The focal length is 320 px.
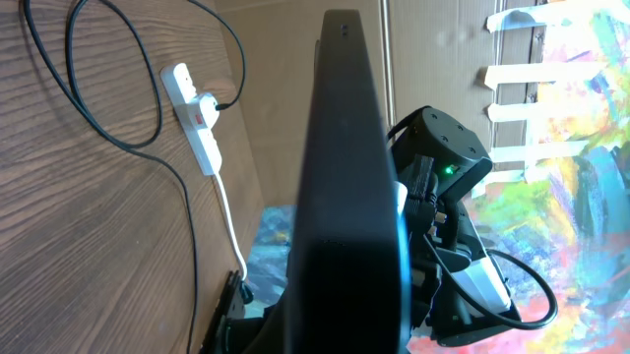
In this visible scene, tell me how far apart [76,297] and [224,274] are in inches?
14.68

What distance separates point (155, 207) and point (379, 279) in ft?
1.50

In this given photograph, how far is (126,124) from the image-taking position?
0.40 m

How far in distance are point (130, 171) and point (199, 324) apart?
0.28 meters

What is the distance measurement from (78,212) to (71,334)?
0.364 feet

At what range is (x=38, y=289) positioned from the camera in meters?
0.26

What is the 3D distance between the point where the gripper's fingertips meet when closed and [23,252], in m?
0.28

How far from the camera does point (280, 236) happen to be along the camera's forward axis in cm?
115.9

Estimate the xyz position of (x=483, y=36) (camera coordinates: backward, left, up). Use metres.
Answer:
(-0.871, -0.461, 0.389)

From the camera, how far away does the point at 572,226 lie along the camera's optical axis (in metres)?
1.13

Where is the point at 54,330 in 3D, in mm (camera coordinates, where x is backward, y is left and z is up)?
(-270, 222, -130)

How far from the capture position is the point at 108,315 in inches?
13.02

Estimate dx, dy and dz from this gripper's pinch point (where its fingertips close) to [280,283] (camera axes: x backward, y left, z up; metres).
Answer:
(-1.146, 0.138, -0.376)

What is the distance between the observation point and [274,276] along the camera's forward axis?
4.034 feet

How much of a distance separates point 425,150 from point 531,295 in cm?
136.3

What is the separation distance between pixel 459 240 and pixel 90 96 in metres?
0.41

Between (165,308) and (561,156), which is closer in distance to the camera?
(165,308)

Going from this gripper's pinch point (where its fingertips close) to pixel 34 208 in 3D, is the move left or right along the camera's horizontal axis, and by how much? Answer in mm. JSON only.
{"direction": "left", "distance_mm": 236}

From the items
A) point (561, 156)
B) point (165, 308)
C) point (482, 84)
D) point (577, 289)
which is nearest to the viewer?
point (165, 308)

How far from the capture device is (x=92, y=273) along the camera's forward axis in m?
0.32

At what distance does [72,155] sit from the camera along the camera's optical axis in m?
0.31

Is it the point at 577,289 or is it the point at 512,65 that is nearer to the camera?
the point at 512,65

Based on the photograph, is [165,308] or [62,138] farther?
[165,308]

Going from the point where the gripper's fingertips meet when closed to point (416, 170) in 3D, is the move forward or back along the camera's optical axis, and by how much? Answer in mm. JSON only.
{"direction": "forward", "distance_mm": 122}

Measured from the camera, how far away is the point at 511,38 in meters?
0.87

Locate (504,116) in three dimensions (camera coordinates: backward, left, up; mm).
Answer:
(-964, -572, 188)

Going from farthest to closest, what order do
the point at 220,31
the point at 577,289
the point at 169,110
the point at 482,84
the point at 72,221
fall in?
1. the point at 577,289
2. the point at 482,84
3. the point at 220,31
4. the point at 169,110
5. the point at 72,221
